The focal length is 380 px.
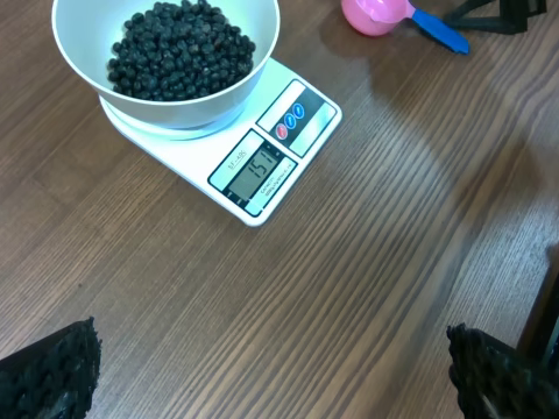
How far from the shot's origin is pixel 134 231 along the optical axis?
33.0 cm

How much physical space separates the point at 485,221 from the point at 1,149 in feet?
1.510

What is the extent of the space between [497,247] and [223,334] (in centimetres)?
27.2

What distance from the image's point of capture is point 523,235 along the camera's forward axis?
14.57 inches

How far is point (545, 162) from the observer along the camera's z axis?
0.400 meters

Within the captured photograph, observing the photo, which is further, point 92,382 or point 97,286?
point 97,286

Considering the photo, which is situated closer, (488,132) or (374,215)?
(374,215)

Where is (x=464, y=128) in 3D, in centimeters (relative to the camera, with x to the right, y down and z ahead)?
(19.8, -8.7, 40.2)

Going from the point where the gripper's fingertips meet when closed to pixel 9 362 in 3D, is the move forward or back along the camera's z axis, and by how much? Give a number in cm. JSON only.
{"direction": "back", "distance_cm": 2.5}

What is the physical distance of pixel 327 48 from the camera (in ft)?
1.365

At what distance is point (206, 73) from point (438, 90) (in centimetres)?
25.6

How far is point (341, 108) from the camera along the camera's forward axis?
393 millimetres

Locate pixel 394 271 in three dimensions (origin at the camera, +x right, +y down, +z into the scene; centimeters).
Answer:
(10.5, 5.7, 34.4)

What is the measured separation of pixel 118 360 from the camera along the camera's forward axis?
297 mm

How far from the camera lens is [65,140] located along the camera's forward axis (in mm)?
350

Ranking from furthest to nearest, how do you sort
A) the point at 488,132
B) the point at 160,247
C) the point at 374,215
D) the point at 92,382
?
the point at 488,132
the point at 374,215
the point at 160,247
the point at 92,382

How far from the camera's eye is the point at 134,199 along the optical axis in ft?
1.113

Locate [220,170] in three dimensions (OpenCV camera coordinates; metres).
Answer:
(-0.052, -0.034, 0.333)

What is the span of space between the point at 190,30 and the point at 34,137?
0.571ft

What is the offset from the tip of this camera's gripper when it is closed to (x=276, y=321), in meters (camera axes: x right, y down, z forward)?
(-0.003, 0.061, 0.224)

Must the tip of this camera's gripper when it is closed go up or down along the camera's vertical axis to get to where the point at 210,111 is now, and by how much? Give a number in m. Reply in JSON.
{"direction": "up", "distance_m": 0.108}

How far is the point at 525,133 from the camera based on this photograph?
0.409 metres

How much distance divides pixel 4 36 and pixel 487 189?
0.512 metres

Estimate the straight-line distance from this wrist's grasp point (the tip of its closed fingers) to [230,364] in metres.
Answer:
0.232

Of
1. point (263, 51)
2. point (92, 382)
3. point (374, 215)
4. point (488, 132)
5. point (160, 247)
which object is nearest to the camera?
point (92, 382)

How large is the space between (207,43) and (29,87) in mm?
185

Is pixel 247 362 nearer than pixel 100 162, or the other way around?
pixel 247 362
